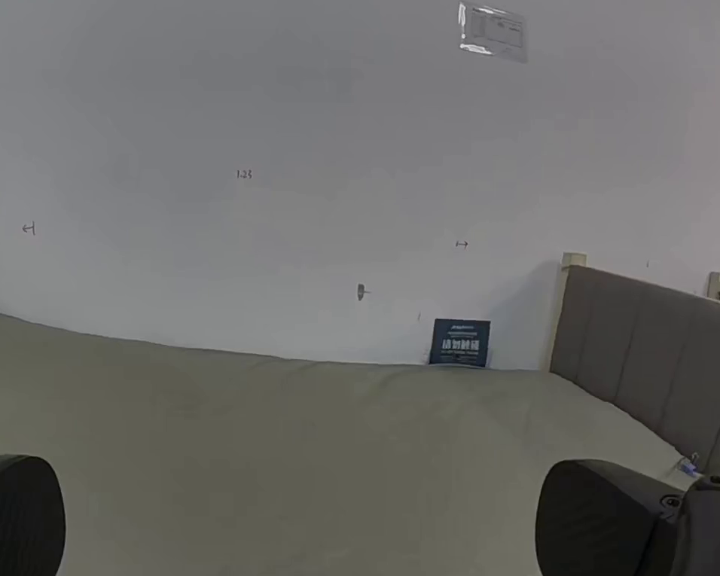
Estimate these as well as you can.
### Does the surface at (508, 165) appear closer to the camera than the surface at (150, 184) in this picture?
no

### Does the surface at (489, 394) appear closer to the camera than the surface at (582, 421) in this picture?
no

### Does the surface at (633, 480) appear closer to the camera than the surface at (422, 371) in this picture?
yes

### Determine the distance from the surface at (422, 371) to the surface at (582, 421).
423 mm

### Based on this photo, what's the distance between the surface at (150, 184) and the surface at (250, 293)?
391 mm

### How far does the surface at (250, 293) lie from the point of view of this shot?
1091 mm

